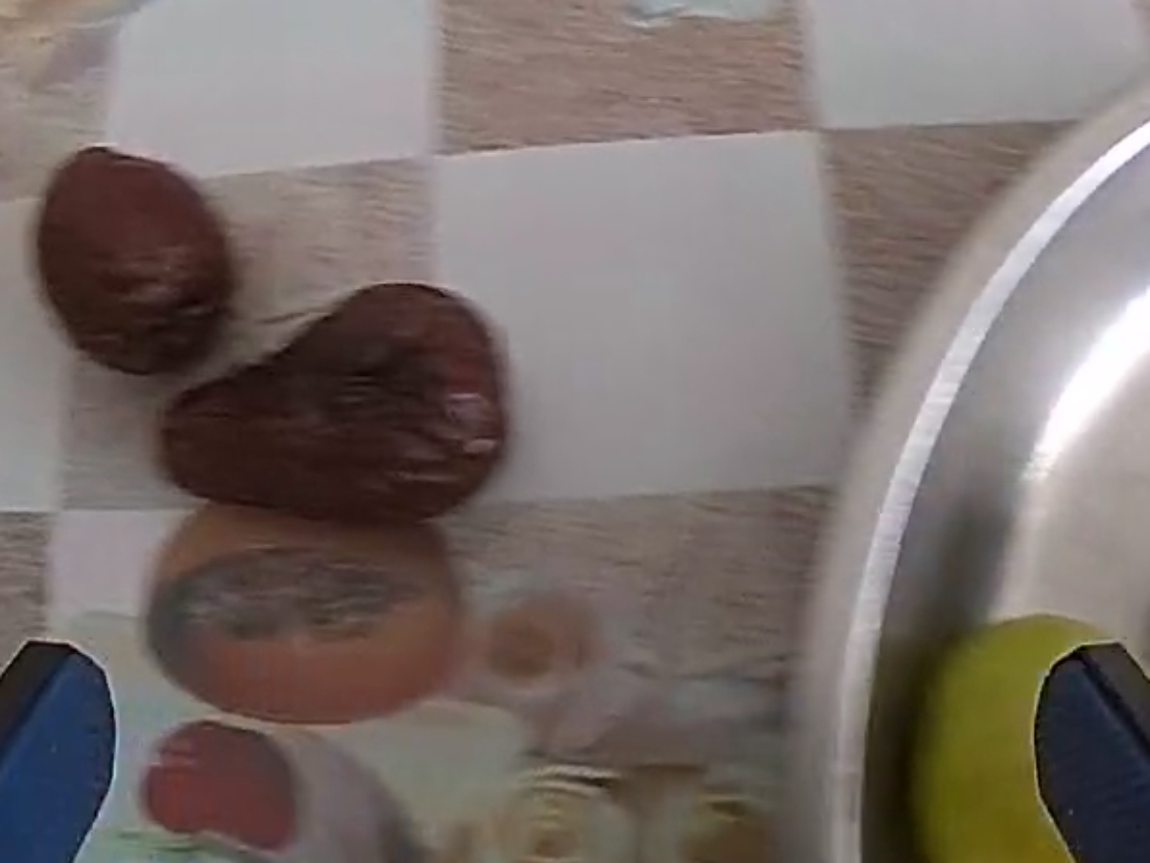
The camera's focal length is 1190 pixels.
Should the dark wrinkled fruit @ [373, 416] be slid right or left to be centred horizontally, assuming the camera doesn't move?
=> Right
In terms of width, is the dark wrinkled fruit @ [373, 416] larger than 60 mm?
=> Nope
